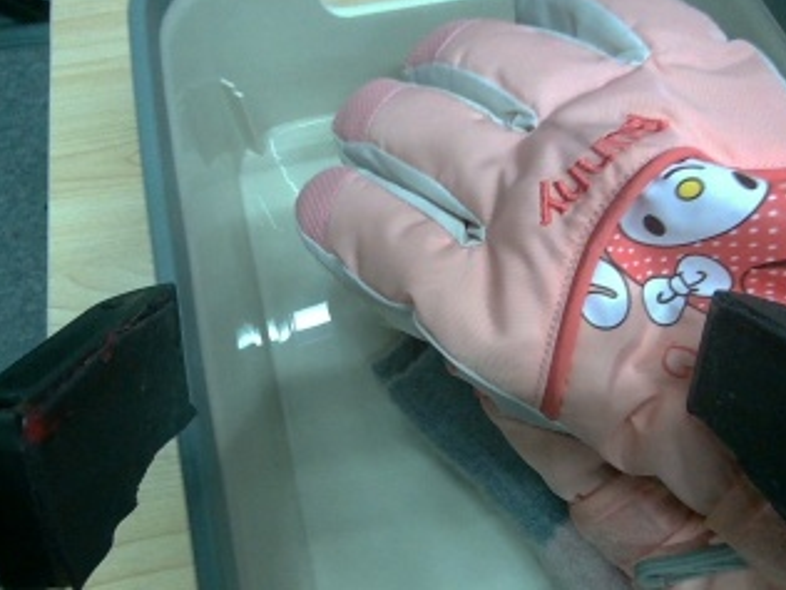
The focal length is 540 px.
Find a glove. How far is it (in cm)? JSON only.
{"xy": [590, 177], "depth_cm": 10.5}
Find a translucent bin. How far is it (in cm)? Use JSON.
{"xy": [332, 506], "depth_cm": 18.1}
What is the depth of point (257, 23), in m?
0.19
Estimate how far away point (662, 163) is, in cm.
10.1
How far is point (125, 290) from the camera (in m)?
0.21
